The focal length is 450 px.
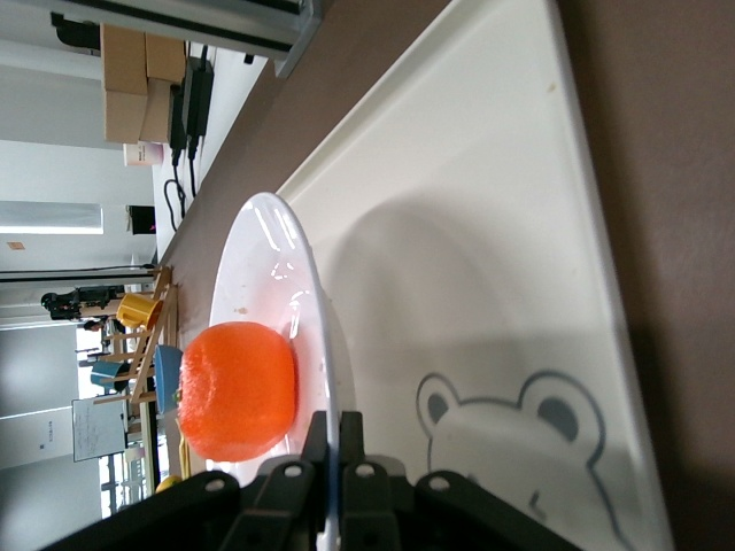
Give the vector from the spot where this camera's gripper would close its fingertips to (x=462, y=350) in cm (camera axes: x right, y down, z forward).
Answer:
(5.3, -2.6, 4.2)

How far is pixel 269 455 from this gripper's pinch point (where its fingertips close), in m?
0.094

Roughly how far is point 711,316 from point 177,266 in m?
0.989

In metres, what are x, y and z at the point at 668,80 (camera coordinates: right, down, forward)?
(0.088, -0.058, 0.130)

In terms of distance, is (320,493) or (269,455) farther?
(269,455)

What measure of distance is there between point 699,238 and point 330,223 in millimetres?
224

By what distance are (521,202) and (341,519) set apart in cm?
13.0

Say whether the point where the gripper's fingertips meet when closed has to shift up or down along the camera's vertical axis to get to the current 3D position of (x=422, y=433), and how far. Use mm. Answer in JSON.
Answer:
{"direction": "down", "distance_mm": 23}

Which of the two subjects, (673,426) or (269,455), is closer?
(673,426)

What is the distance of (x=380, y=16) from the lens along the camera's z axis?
0.254m

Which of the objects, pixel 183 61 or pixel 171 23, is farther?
pixel 183 61

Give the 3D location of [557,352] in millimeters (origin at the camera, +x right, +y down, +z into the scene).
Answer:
(69, 28, 163)

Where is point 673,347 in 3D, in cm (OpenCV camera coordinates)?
(9.1, 2.1, 13.2)

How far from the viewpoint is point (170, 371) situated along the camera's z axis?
0.827m

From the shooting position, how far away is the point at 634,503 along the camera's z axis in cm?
14.1

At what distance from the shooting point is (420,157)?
0.736 feet

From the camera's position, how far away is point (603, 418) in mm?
148

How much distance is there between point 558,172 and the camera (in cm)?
15.9

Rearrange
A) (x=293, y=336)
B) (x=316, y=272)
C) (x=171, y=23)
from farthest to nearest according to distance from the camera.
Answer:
(x=171, y=23) > (x=293, y=336) > (x=316, y=272)

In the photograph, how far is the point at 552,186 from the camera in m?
0.161

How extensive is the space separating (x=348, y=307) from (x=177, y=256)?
0.781 m

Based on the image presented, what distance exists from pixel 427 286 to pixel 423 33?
0.118 metres

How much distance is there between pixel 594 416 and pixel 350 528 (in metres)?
0.101

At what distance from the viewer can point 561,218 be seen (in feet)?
0.522

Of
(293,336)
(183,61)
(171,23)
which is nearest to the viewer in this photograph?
(293,336)

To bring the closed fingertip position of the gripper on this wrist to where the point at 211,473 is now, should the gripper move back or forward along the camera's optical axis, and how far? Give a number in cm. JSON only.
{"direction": "back", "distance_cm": 5.0}

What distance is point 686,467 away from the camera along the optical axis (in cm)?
13.1
